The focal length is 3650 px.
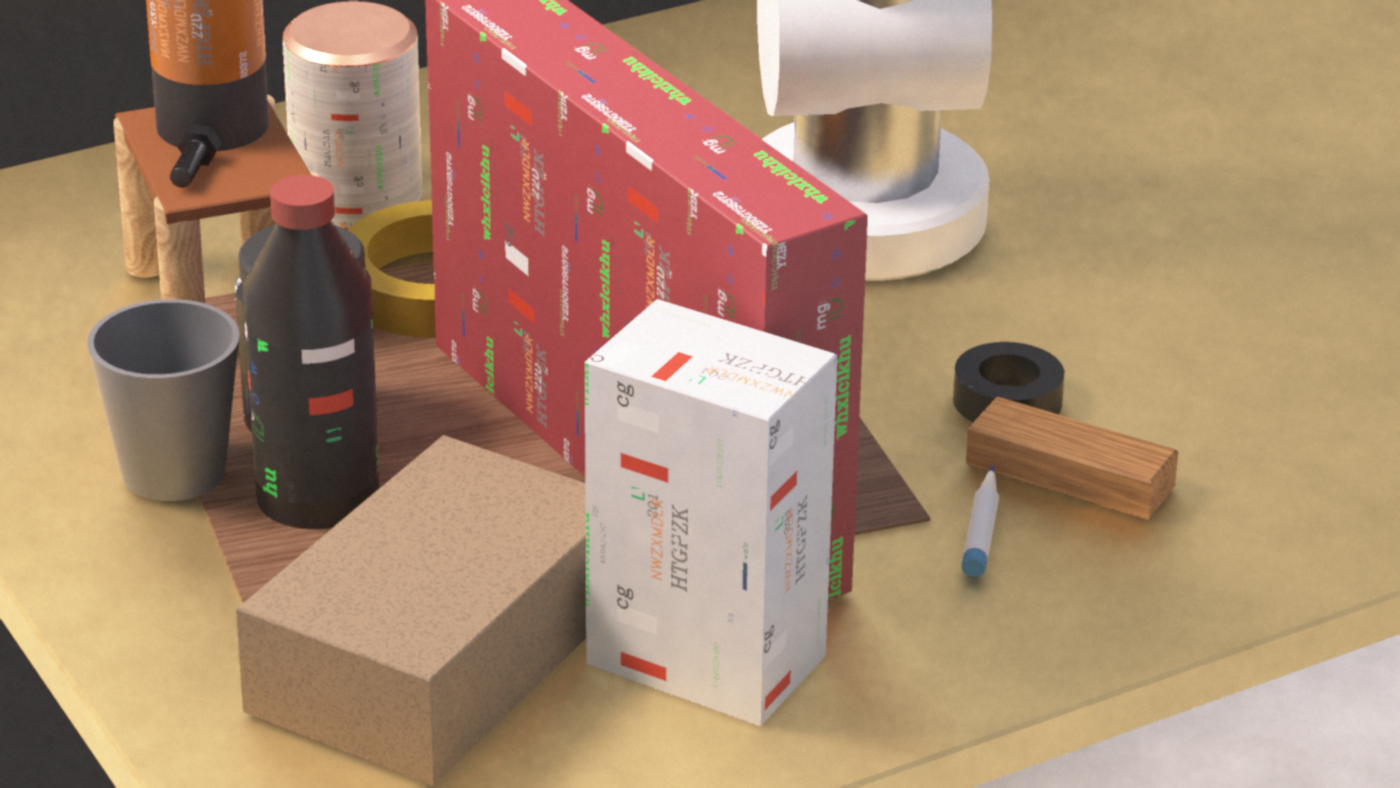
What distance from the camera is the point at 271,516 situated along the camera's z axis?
1.802 meters

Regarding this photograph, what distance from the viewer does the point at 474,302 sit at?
1.886m

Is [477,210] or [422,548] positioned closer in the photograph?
[422,548]

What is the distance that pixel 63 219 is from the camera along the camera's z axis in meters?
2.056

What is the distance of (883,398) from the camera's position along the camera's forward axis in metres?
1.908

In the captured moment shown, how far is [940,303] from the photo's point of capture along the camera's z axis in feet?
6.530

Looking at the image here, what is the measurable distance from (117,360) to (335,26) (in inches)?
11.32

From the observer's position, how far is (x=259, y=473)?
179.6cm

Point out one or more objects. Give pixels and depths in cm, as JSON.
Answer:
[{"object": "can", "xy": [356, 104], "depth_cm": 200.3}, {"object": "cup", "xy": [167, 394], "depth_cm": 177.1}]

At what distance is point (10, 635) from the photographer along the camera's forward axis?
2.430 metres

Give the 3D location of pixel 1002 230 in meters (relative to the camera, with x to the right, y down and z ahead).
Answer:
(0.171, -0.092, 2.059)

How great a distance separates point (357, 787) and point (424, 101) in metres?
0.654

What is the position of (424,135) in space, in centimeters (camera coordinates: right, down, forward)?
(-16.2, -15.2, 214.5)

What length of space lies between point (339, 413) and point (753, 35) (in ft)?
1.920

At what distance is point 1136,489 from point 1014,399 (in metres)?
0.096

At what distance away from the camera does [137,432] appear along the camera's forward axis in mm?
1789

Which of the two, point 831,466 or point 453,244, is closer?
point 831,466
